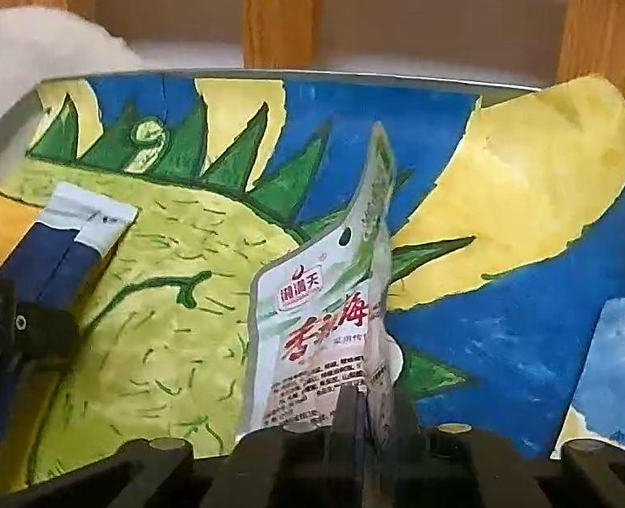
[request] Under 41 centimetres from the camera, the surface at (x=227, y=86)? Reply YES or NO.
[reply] YES
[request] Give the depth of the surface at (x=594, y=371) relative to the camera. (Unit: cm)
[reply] 17.8 centimetres
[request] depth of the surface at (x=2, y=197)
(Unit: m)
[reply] 0.320 metres
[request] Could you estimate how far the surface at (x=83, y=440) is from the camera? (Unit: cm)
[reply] 20.6 centimetres
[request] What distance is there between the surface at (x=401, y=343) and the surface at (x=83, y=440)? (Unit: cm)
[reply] 12.3 centimetres
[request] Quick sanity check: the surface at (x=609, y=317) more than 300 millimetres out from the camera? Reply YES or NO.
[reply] NO
